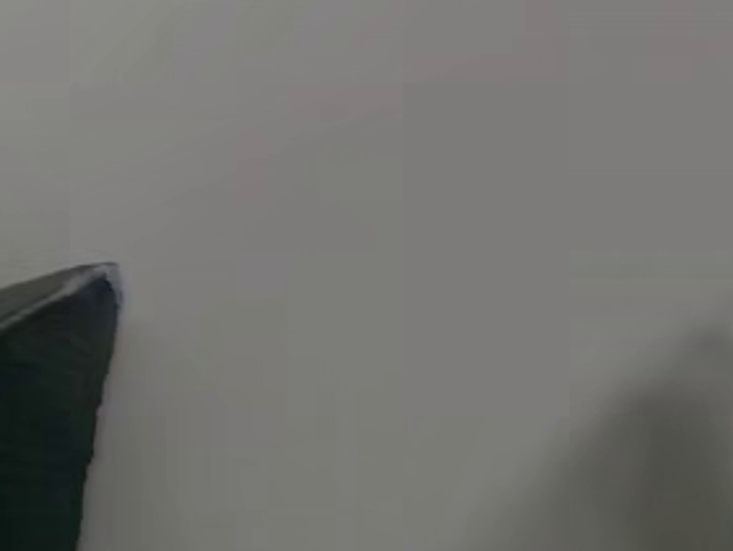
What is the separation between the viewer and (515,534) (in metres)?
0.099

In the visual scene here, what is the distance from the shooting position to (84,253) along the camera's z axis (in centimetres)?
10.2

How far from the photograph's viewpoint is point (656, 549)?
3.91 inches

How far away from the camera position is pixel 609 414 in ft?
0.349

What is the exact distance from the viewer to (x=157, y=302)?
102 millimetres

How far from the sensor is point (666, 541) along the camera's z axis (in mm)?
100

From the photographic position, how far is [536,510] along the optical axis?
0.330 ft

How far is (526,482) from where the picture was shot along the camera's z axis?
0.102 meters
